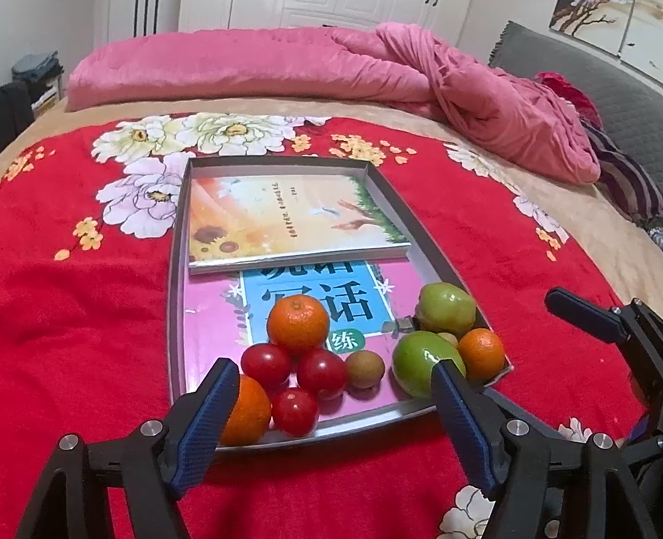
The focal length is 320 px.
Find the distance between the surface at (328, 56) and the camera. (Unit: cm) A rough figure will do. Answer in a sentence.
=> That's 65 centimetres.
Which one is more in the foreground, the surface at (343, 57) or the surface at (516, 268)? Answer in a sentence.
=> That would be the surface at (516, 268).
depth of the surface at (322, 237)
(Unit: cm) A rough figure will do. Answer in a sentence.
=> The camera is 29 centimetres from the surface at (322, 237).
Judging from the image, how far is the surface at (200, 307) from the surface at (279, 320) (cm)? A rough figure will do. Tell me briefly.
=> Close to 7 centimetres.
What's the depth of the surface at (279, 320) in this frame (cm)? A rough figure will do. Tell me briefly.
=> Approximately 19 centimetres.
